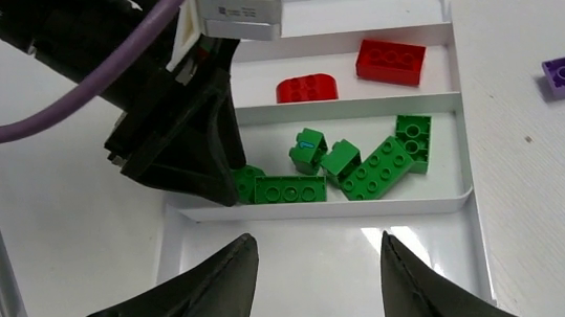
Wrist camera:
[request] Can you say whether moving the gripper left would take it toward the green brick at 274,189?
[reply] yes
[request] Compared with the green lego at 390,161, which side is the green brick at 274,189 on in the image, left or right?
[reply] left
